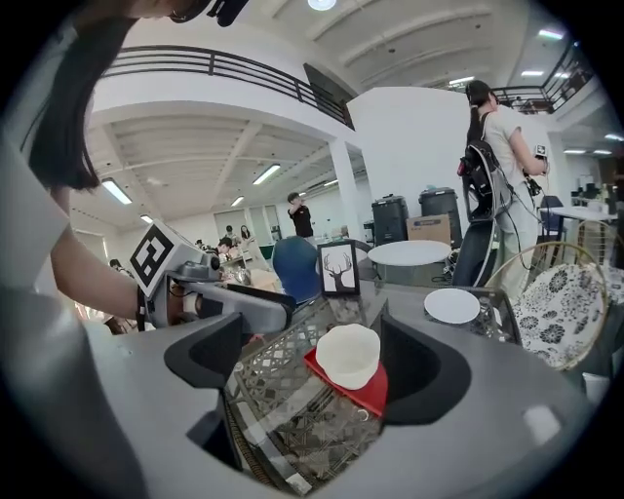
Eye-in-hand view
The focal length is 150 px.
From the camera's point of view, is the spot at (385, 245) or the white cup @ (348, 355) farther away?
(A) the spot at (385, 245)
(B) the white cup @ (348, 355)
(A) the spot at (385, 245)

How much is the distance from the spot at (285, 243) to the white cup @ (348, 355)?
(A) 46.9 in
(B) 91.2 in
(A) 46.9 in

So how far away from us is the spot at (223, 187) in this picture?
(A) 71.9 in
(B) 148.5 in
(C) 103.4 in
(B) 148.5 in

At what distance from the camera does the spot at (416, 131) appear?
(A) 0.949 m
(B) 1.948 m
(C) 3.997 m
(B) 1.948 m

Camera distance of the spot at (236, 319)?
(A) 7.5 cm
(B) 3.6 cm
(A) 7.5 cm

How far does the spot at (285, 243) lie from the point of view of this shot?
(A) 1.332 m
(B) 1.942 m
(A) 1.332 m

